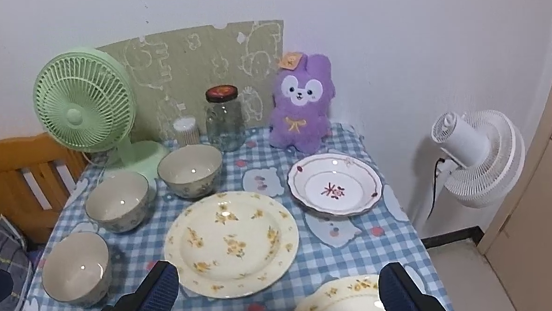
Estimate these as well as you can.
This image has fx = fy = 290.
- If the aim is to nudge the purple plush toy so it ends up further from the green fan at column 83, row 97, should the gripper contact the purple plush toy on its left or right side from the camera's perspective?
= left
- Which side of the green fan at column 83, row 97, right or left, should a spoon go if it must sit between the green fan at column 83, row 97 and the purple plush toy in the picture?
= right
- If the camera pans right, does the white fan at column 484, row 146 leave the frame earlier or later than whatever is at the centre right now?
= later
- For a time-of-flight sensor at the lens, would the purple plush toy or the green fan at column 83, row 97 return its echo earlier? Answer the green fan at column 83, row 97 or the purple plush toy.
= the green fan
